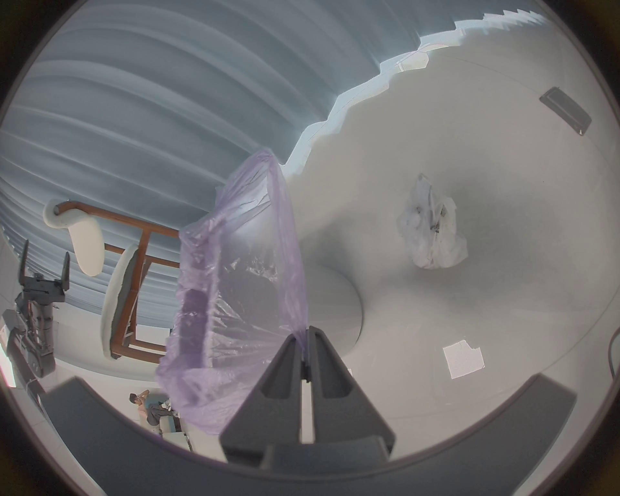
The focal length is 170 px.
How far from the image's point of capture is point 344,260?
1.067ft

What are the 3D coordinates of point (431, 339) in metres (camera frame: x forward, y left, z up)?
(0.175, -0.163, -0.119)

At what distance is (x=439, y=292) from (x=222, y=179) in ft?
2.345

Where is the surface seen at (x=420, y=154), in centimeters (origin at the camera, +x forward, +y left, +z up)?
(24.4, -20.4, 17.5)

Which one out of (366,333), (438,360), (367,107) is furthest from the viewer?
(367,107)

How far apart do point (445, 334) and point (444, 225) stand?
138mm

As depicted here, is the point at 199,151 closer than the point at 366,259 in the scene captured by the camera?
No

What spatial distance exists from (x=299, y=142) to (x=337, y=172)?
28.8cm

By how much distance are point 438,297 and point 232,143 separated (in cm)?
73.8

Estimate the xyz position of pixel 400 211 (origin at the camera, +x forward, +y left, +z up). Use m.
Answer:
(0.261, -0.157, 0.066)

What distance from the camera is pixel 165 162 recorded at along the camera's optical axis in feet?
1.583

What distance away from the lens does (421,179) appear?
165mm

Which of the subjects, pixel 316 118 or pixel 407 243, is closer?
pixel 407 243

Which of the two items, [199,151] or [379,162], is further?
[199,151]

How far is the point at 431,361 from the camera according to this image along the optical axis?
0.542 feet

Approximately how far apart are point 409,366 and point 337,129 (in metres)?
0.591

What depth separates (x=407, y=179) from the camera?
26.0 centimetres

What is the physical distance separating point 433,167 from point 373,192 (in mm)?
122

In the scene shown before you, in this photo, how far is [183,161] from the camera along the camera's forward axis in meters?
0.462

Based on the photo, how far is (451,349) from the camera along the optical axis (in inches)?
6.03

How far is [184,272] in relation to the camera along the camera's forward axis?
0.218m

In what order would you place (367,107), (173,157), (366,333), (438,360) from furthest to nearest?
(173,157) > (367,107) > (366,333) > (438,360)

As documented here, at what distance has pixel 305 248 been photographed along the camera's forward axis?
41.2 centimetres
